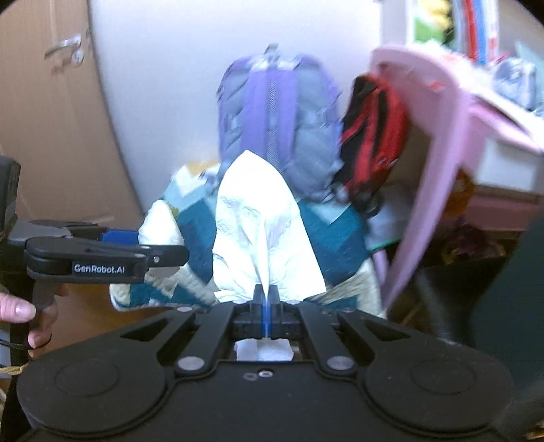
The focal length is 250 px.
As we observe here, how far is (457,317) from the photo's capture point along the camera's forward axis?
0.314 metres

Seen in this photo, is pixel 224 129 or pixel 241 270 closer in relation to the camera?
pixel 241 270

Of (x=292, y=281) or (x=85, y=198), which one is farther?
(x=85, y=198)

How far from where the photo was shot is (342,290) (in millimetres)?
541

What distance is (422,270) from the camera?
0.404 metres

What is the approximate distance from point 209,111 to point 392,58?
0.584 m

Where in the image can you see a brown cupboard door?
(44, 101)

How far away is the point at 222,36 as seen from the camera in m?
0.590

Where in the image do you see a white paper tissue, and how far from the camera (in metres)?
(261, 231), 0.127 metres

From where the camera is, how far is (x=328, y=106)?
0.602 metres

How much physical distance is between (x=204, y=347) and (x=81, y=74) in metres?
0.964

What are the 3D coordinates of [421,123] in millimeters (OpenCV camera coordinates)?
(311, -212, 405)

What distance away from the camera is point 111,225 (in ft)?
3.269

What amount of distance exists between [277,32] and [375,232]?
656mm

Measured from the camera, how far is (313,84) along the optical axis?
579 mm

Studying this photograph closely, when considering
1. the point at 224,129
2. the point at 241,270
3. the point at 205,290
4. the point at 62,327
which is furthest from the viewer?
the point at 62,327

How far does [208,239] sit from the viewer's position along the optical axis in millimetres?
592

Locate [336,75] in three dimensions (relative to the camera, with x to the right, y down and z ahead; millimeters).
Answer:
(209, -464, 639)

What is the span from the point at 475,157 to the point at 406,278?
0.320 metres
